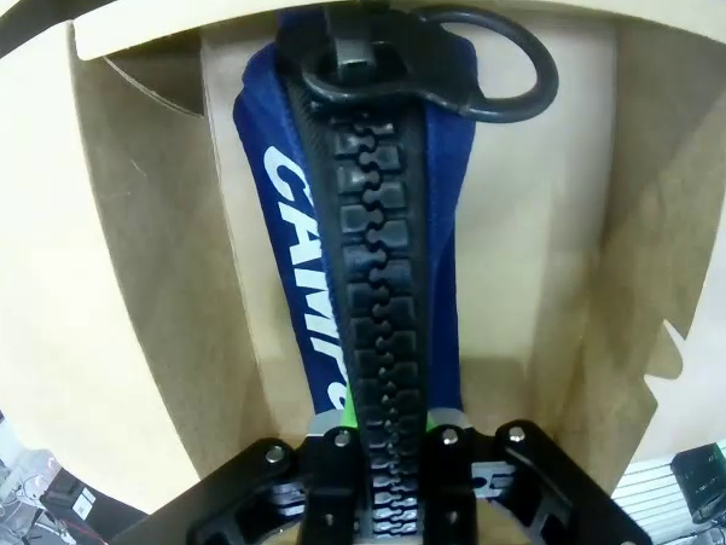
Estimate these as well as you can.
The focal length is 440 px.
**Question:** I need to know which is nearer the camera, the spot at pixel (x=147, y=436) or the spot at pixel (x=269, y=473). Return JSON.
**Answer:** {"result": "spot at pixel (x=269, y=473)"}

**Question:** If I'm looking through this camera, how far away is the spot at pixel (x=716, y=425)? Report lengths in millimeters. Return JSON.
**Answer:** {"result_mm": 241}

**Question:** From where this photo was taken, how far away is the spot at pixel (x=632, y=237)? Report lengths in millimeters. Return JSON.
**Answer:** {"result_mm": 154}

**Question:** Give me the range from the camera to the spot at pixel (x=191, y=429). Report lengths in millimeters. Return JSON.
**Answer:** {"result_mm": 164}

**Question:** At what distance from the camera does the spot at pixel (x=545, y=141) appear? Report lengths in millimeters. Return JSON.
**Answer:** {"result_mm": 172}

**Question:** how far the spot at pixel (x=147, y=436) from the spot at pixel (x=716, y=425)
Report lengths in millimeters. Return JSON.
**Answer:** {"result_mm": 379}

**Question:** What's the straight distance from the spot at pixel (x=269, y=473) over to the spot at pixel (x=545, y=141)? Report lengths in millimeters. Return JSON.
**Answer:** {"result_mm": 166}

